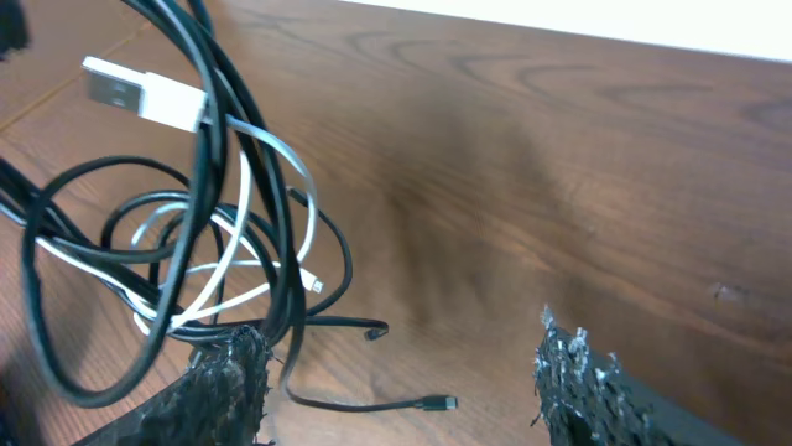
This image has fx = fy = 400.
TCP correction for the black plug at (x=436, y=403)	right 3 centimetres, down 19 centimetres
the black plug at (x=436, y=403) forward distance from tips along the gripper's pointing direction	16 centimetres
